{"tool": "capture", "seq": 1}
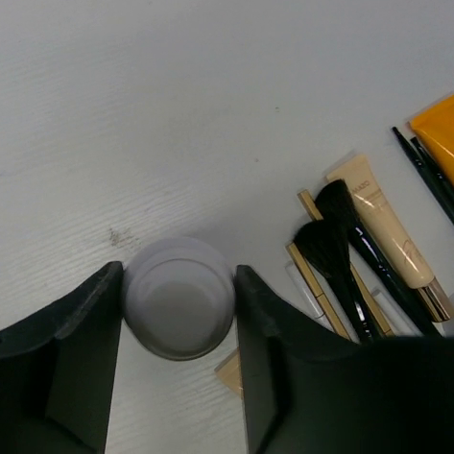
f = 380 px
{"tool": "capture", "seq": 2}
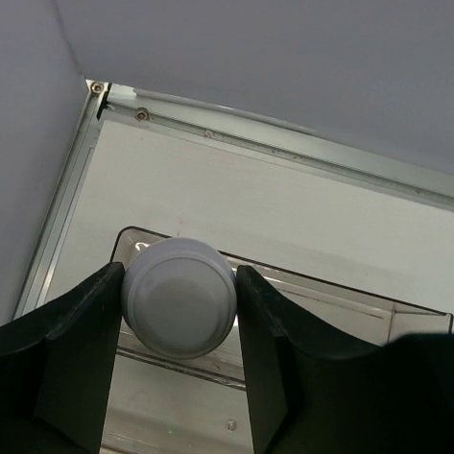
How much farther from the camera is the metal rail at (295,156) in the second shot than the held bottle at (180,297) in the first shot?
21.9 centimetres
